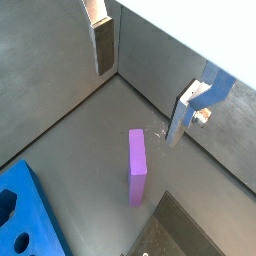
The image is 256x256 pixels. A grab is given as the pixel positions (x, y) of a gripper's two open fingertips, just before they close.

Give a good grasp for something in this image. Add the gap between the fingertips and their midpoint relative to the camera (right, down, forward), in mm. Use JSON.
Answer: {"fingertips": [[121, 164], [150, 164]], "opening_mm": 43, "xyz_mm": [16, 40, 233]}

